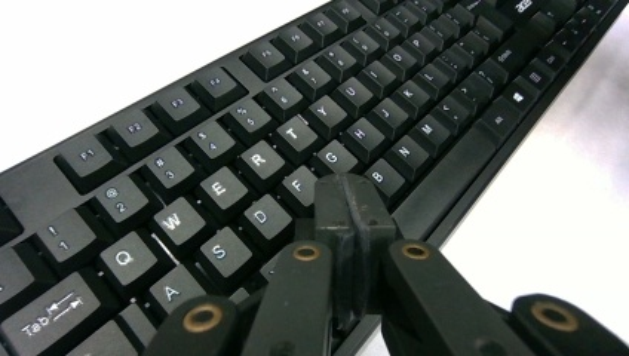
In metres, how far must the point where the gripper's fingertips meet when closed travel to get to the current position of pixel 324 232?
0.039

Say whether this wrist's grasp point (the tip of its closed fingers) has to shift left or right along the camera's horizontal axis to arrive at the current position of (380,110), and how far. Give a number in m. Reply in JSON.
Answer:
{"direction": "right", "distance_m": 0.021}

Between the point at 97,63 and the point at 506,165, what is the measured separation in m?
0.221

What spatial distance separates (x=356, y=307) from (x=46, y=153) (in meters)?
0.121

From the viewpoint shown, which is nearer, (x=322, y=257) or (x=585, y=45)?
(x=322, y=257)

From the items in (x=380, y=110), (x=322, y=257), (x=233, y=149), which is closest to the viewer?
(x=322, y=257)

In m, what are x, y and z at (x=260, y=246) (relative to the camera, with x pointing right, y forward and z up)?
(-0.019, 0.114, -0.024)

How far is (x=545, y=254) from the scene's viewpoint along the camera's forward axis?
6.06 inches

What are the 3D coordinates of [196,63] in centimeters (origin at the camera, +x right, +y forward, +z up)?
(-6.3, 17.1, 6.2)

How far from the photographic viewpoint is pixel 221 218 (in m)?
0.116

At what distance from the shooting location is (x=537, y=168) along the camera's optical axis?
17.7 centimetres

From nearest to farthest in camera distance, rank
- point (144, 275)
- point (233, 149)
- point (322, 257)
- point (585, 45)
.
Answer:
point (322, 257)
point (144, 275)
point (233, 149)
point (585, 45)

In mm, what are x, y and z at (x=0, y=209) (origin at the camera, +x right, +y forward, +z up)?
(-103, 105, -10)

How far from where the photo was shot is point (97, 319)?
96 mm

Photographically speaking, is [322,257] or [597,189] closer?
[322,257]

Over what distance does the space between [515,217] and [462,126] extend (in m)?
0.053

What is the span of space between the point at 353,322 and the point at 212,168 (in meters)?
0.075

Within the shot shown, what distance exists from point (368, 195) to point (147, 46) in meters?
0.152

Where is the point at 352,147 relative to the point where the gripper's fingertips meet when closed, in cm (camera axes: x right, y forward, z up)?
(0.7, 2.8, 2.1)

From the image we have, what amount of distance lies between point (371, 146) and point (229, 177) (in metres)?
0.061

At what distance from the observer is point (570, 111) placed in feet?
0.667

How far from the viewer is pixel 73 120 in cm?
14.4

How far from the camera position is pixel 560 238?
6.27 inches

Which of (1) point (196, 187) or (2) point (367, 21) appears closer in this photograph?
(1) point (196, 187)

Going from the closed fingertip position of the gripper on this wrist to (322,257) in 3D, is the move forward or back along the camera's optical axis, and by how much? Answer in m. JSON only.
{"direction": "back", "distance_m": 0.047}

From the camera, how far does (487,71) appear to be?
0.177 metres

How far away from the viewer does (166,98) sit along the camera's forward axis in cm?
13.1
